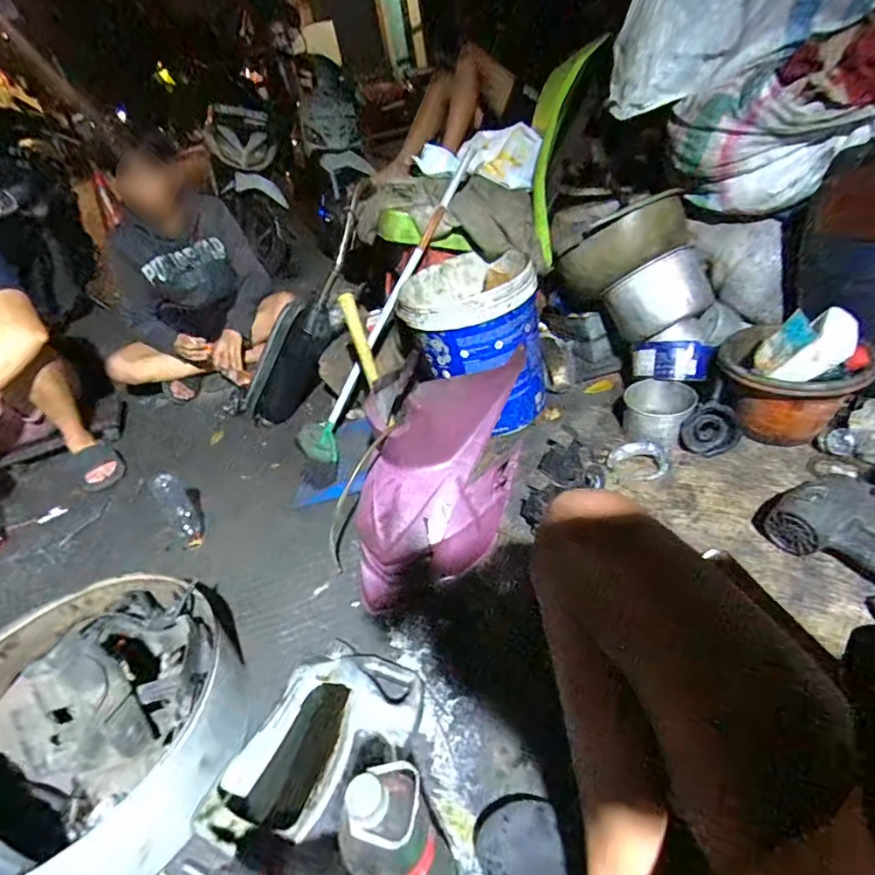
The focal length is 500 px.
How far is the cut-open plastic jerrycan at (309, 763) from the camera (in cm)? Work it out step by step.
Endpoints: (372, 655), (234, 850)
Actual span: about 33.4 cm
Apparent span = sqrt((372 - 234)^2 + (850 - 655)^2) = 239 px
Distance from the camera = focal length * actual span / apparent span = 500 * 33.4 / 239 = 69.9 cm
